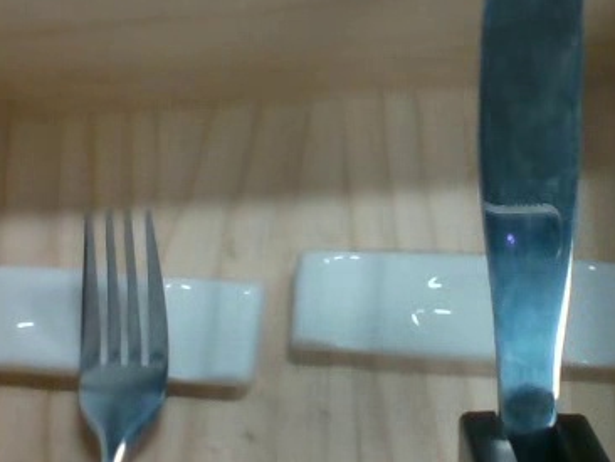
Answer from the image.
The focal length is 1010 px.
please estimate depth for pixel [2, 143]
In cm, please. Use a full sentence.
The distance from the camera to pixel [2, 143] is 36.5 centimeters.

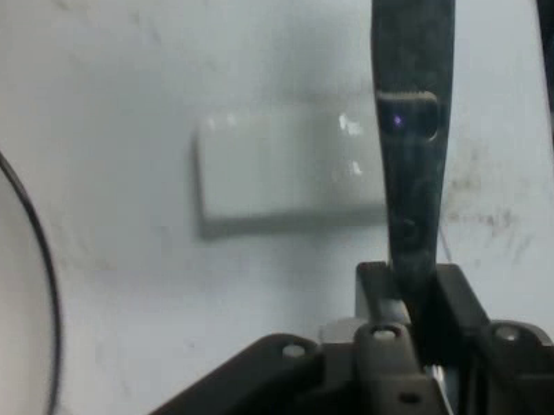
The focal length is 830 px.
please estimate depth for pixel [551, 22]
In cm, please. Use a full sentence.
The distance from the camera to pixel [551, 22] is 61.9 centimeters.

